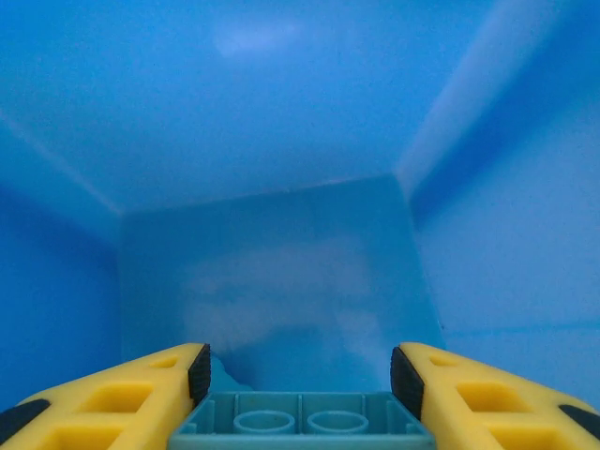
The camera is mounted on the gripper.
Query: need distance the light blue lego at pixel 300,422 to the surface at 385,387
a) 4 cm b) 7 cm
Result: b
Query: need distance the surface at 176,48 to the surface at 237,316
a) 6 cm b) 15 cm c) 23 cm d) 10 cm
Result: d
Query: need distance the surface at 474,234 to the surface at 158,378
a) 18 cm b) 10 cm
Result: b
